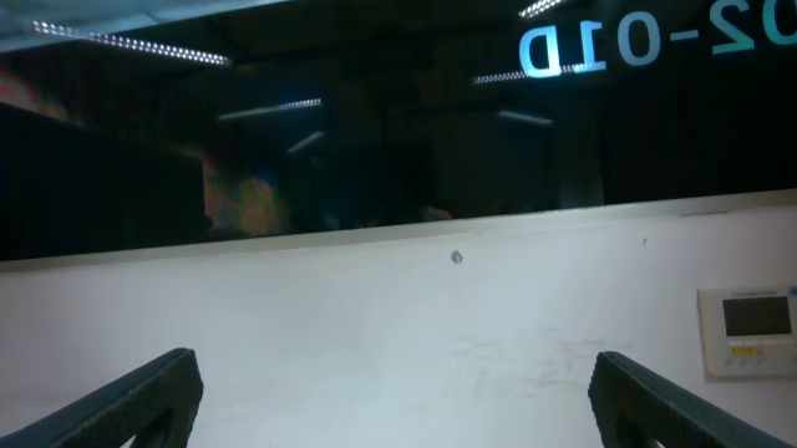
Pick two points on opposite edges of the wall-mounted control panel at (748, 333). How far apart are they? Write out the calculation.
Real size ≈ 12.3 cm
Endpoints: (747, 289), (750, 376)
Size in the image = √((750 − 747)² + (376 − 289)²) = 87 px
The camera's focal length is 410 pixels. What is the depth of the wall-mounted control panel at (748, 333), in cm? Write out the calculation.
Distance = focal length × real size / size in the image = 410 × 12.3 / 87 = 58.0 cm
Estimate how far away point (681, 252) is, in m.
0.595
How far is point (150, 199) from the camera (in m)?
0.768
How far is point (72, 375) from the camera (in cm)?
75.1
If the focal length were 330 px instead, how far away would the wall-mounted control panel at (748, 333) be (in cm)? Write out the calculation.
Distance = focal length × real size / size in the image = 330 × 12.3 / 87 = 46.7 cm
